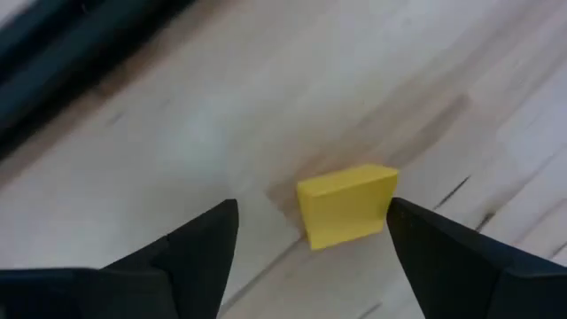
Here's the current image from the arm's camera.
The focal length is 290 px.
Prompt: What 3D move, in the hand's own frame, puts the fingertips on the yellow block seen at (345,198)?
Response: right by 1.0 cm, up by 1.2 cm, back by 1.1 cm

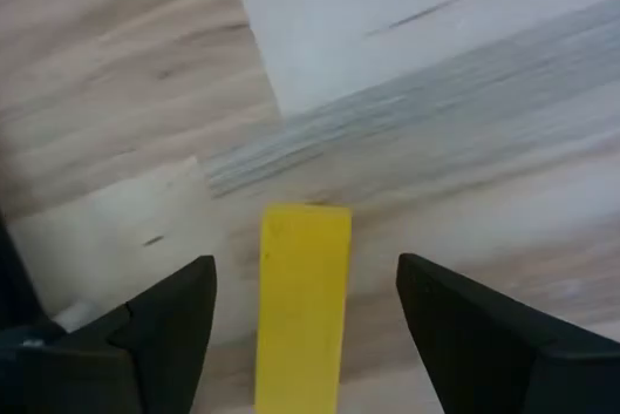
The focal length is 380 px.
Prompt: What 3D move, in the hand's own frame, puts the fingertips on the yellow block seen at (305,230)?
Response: left by 0.0 cm, up by 1.3 cm, forward by 0.2 cm

